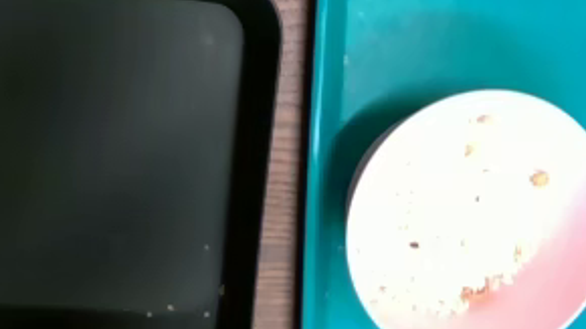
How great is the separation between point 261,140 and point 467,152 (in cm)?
9.7

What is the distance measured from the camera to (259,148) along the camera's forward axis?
0.946ft

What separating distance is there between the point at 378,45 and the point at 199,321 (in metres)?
0.16

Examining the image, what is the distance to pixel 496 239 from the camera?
1.045ft

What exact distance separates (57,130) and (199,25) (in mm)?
78

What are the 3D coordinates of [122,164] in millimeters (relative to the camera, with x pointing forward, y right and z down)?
(293, -77, 0)

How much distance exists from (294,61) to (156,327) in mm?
141

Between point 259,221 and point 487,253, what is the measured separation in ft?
0.37

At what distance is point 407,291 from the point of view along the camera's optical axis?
1.023 ft

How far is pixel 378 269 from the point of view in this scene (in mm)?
307

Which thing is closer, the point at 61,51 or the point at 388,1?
the point at 61,51

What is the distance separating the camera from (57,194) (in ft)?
0.95

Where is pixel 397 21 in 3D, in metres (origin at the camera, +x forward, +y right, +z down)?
(0.307, 0.048, -0.067)

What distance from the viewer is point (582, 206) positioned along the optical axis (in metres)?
0.31

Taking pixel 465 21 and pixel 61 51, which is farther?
pixel 465 21

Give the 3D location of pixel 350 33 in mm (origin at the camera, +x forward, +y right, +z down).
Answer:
(304, 26, -61)

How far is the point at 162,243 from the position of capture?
0.992 ft

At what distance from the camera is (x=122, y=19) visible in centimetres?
28.2

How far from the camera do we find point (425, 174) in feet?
1.00

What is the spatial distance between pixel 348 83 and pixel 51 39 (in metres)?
0.13

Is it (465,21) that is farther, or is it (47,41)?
(465,21)
